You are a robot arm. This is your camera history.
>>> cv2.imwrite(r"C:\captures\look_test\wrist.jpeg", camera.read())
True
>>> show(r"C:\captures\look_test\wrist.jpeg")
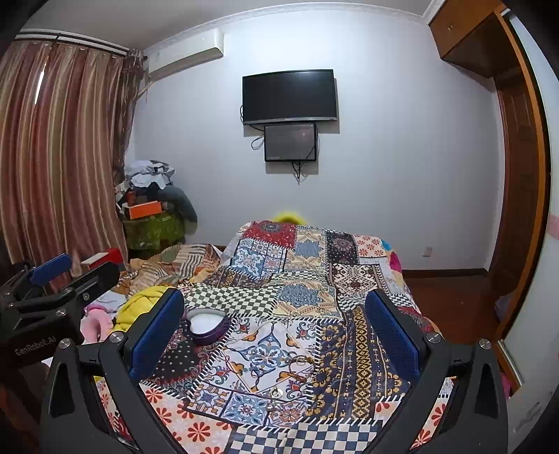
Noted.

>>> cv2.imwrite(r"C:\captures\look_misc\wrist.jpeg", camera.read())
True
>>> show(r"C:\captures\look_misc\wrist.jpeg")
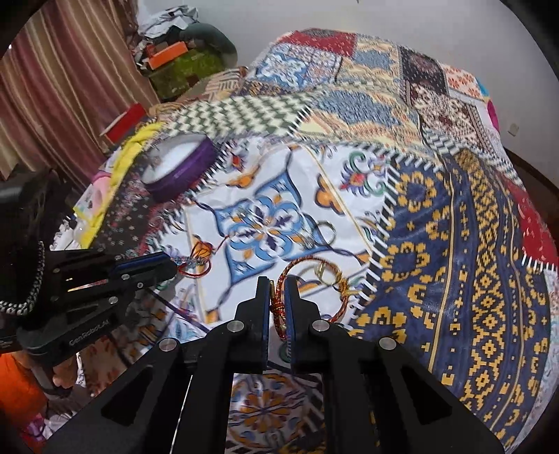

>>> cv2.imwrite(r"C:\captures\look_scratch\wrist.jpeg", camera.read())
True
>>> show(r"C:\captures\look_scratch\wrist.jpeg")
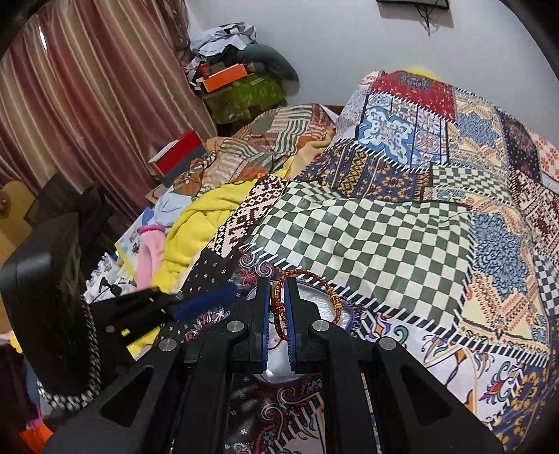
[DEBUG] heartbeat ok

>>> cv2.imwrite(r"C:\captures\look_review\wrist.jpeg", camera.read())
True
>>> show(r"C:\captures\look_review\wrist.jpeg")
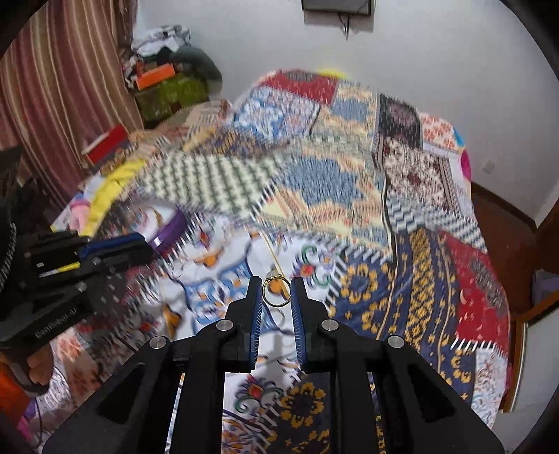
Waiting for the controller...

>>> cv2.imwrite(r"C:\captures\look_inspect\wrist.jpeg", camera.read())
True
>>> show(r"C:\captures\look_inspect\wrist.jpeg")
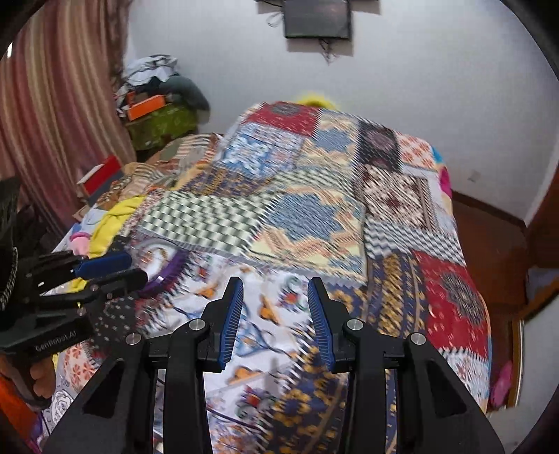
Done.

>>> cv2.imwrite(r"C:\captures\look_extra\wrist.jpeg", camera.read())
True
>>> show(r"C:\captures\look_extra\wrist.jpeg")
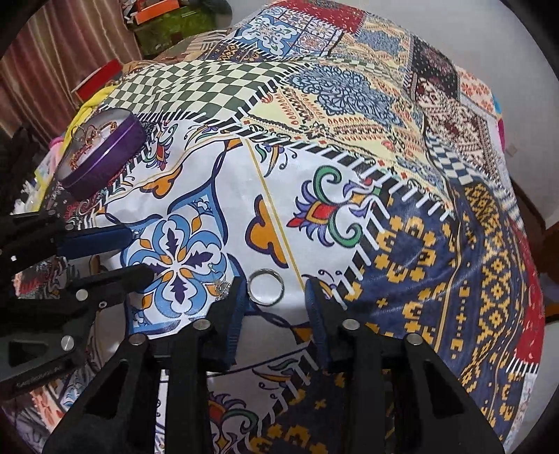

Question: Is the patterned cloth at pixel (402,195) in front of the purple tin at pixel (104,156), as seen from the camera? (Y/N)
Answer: Y

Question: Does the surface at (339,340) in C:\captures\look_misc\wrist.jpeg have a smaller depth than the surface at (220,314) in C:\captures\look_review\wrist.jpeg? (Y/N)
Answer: Y

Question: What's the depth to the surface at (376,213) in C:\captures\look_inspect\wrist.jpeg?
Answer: 1.5 ft

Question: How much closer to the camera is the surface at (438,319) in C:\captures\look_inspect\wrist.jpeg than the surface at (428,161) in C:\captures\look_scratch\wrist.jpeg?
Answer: 0.5 ft

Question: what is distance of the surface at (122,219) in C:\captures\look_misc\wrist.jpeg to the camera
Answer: 0.8 ft

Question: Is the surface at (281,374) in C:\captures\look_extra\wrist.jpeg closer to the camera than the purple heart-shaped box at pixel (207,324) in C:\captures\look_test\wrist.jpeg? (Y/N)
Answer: Y

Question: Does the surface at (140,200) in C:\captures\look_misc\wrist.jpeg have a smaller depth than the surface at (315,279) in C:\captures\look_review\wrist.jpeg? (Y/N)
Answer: N

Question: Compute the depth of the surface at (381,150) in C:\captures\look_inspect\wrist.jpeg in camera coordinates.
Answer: 1.9 ft

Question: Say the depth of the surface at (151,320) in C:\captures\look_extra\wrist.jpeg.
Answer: 0.4 ft

